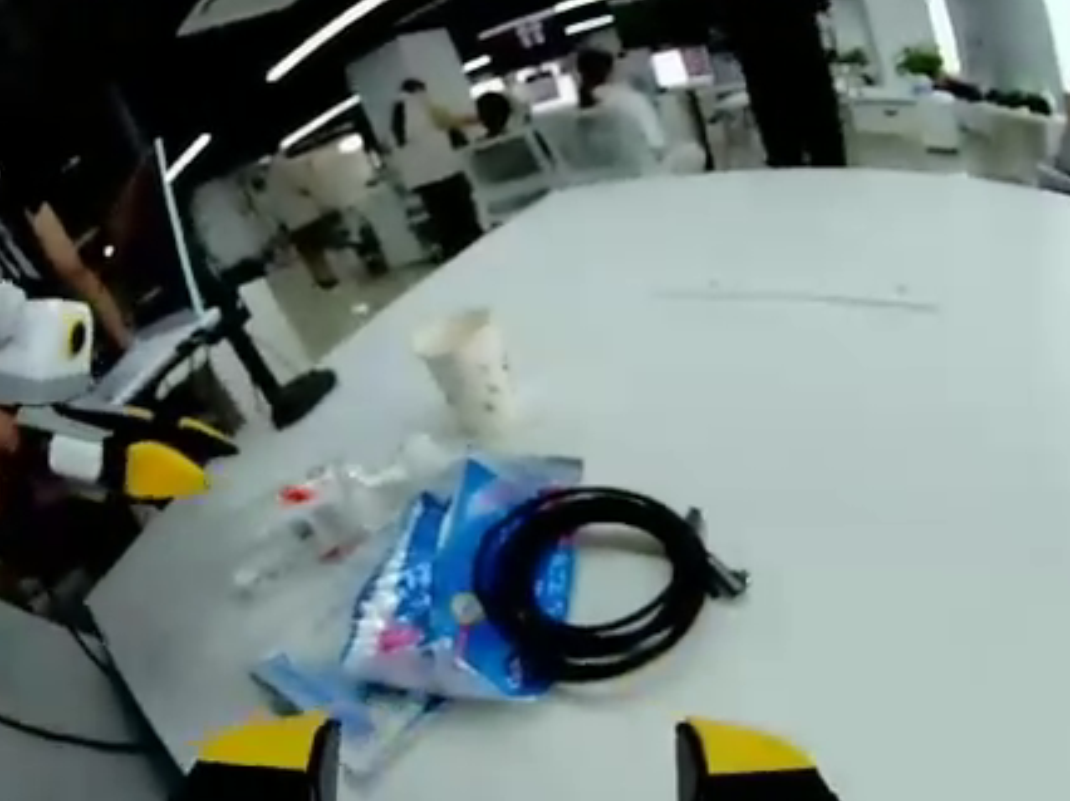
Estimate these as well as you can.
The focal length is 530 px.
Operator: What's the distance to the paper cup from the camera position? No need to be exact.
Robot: Looks like 38 centimeters.
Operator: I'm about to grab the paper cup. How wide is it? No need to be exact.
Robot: I'd put it at 5 centimeters.
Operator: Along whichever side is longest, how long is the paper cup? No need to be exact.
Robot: It's 10 centimeters long.
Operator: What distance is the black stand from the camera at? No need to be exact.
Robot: Its depth is about 78 centimeters.
